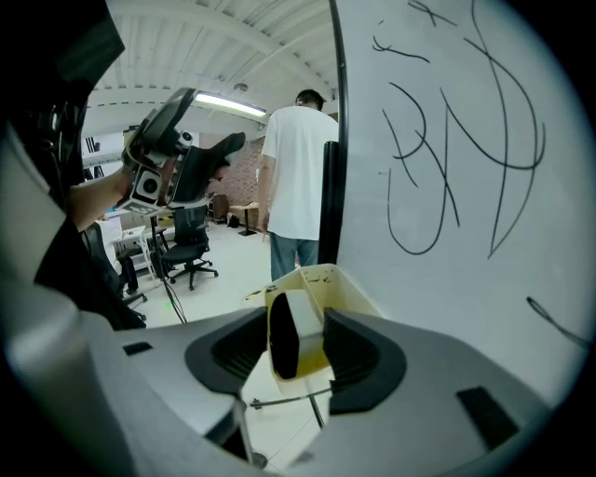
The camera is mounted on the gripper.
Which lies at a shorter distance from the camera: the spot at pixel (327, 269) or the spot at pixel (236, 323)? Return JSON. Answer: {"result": "spot at pixel (236, 323)"}
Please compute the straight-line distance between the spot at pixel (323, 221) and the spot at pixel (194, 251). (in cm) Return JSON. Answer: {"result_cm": 191.1}
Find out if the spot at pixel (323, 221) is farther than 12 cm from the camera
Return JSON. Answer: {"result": true}
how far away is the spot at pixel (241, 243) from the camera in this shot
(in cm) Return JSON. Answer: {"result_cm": 296.2}
